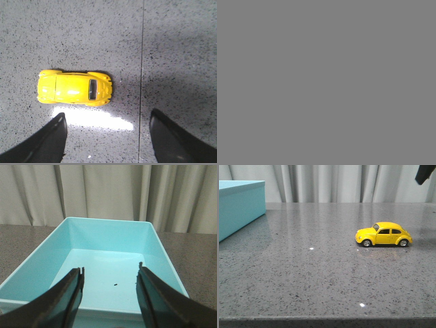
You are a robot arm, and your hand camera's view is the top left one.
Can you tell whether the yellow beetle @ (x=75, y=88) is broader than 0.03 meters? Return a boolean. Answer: true
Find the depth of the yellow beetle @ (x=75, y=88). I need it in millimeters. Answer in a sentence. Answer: From the viewpoint of this photo, the yellow beetle @ (x=75, y=88) is 208 millimeters away.
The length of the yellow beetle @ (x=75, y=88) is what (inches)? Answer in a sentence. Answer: The span of the yellow beetle @ (x=75, y=88) along its longest direction is 4.0 inches.
